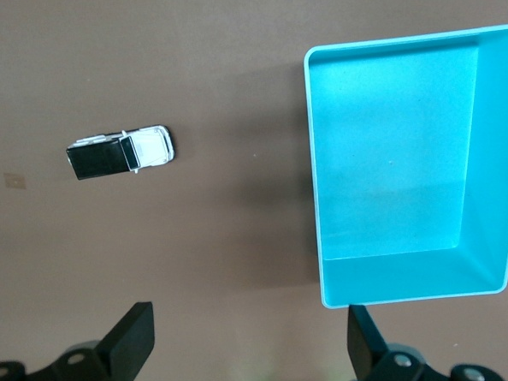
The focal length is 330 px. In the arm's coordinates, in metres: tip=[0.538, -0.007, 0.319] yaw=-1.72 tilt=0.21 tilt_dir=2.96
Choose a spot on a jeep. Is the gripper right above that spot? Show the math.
Jeep: pixel (122, 152)
Spot straight below the gripper: (267, 161)
Error right in the picture ≈ -0.180 m
Error up in the picture ≈ 0.025 m
Picture right, in the arm's axes = (cos(yaw), sin(yaw)) = (cos(-1.72), sin(-1.72)) = (-0.149, -0.989)
Picture up, in the arm's axes = (-sin(yaw), cos(yaw)) = (0.989, -0.149)
Move = error right · picture right + error up · picture up = -0.180 · (-0.149, -0.989) + 0.025 · (0.989, -0.149) = (0.052, 0.174) m
New position = tip + move = (0.538, -0.007) + (0.052, 0.174) = (0.590, 0.167) m
Length of the move = √(0.052² + 0.174²) = 0.182 m
Lined up (within 0.02 m)? 0.182 ≥ 0.02, so no
